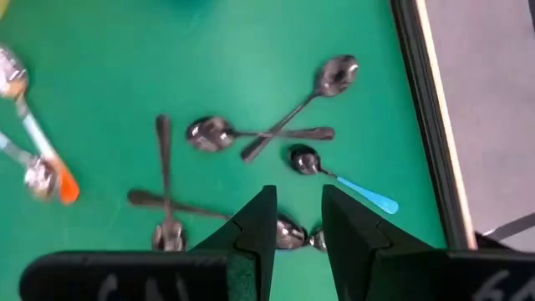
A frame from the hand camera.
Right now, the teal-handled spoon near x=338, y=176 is 24.4 centimeters from the gripper tips.
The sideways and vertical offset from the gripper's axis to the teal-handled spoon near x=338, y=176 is 7.6 centimeters to the right and 9.4 centimeters down.
